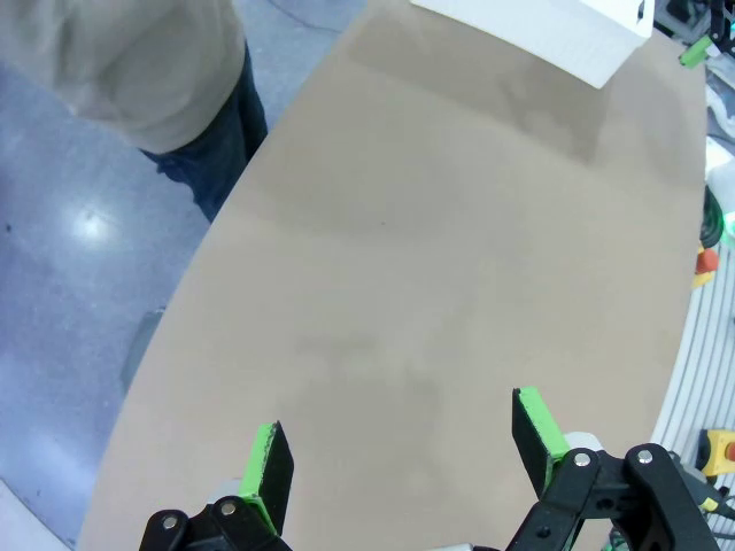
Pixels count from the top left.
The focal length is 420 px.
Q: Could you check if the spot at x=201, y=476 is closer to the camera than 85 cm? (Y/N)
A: Y
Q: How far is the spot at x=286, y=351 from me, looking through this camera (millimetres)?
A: 437 mm
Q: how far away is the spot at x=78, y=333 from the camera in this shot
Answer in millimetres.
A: 1373 mm
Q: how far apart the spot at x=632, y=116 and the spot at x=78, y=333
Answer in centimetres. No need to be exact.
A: 184 cm
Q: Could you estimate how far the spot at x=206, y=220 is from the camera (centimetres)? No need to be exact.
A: 146 cm
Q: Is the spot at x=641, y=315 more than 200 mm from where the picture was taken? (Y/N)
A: Y
